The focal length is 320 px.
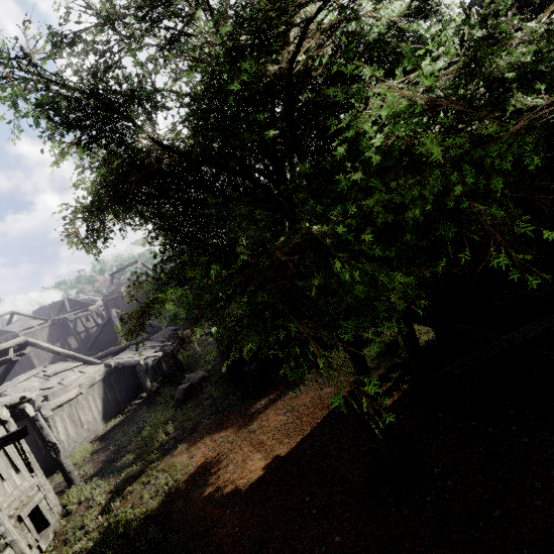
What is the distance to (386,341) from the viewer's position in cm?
1396

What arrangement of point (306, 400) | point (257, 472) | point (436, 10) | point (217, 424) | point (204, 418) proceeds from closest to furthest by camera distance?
point (436, 10)
point (257, 472)
point (306, 400)
point (217, 424)
point (204, 418)

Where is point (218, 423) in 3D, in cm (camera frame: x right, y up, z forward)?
(-250, -625, 1376)

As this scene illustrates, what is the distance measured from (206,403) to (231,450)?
528 centimetres

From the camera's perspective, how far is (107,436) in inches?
659

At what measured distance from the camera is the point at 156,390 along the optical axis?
68.5 ft

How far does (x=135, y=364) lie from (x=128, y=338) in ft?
52.0

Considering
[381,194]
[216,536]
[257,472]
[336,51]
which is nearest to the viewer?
[381,194]

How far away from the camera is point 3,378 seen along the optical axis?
20743mm

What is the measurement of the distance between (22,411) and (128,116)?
1329 cm

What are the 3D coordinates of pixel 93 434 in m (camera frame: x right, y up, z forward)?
(-10.04, -8.61, 17.56)

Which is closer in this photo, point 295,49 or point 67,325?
point 295,49

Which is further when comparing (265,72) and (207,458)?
(207,458)

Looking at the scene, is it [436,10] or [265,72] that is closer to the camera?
[265,72]

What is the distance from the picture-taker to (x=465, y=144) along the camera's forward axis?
3444 millimetres

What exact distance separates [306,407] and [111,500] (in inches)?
296

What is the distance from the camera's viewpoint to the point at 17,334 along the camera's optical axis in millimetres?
38078

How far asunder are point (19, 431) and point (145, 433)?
947 centimetres

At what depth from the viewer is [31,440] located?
15.4 meters

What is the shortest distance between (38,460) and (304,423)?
13.6 m

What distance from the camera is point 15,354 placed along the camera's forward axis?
1844cm

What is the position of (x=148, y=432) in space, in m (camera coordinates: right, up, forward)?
(-5.96, -7.23, 14.96)

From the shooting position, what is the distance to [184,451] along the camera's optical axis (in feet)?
41.2
